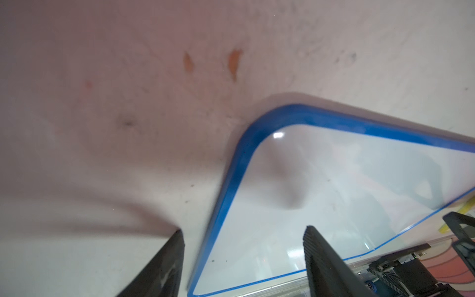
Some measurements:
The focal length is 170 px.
1. wrist camera vertical offset from the gripper axis to the whiteboard at 358,177
[A] 2.5 centimeters up
[B] 2.5 centimeters down
[A]
2. Tell me the along-axis distance from the gripper's tips to the whiteboard at 358,177. I need it in centimetres.
2.1 centimeters
3. Which way, and how far, should the hand shift sideways to be centered on the whiteboard at 358,177?
[A] 7.4 centimeters to the right
[B] 7.4 centimeters to the left
[A]
